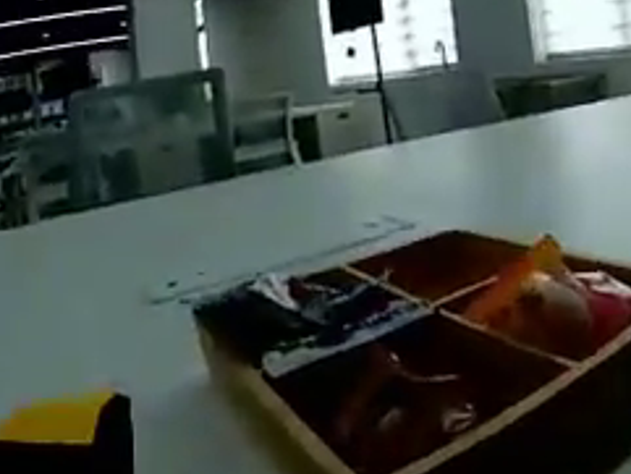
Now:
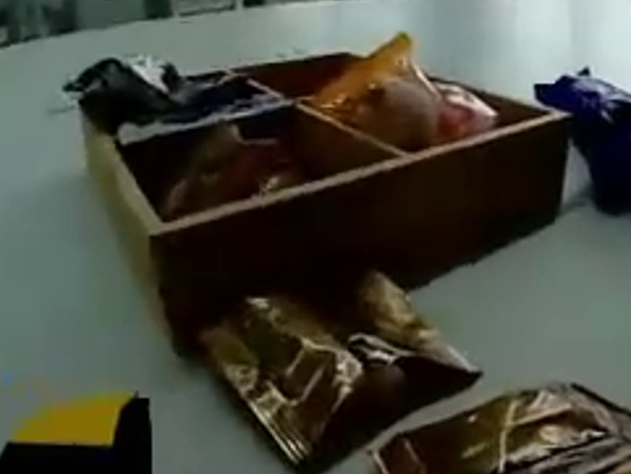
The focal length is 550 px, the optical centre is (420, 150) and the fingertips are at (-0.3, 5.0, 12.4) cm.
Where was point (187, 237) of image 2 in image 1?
out of view
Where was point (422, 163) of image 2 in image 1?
[593, 370]
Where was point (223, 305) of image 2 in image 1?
out of view
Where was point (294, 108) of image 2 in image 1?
[438, 315]
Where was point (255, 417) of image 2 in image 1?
out of view
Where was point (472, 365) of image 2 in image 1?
out of view
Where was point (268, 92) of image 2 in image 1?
[403, 297]
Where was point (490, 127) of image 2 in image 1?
out of view
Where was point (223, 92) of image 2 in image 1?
[358, 304]
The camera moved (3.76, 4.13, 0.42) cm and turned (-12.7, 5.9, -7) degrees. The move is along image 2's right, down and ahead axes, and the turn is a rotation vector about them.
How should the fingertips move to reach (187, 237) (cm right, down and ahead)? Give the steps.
Same point in image 1: out of view, so can't triangulate
Estimated depth ≈ 15.5 cm
Right of the camera ≈ -7.1 cm
Down from the camera ≈ 2.6 cm
Offset = (right, down, depth) − fingertips = (-7.1, 2.6, 15.5) − (-0.3, 5.0, 12.4) = (-6.8, -2.4, 3.1) cm
Between the fingers? no
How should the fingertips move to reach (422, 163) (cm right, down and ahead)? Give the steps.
Same point in image 1: (593, 370)
Lens distortion: too large to triangulate
Estimated depth ≈ 21.1 cm
Right of the camera = (x − centre x) × depth / focal length = (422 − 420) × 21.1 / 550 = 0.1 cm
Down from the camera = (y − centre y) × depth / focal length = (163 − 150) × 21.1 / 550 = 0.5 cm
Offset = (right, down, depth) − fingertips = (0.1, 0.5, 21.1) − (-0.3, 5.0, 12.4) = (0.4, -4.5, 8.7) cm
Between the fingers? no
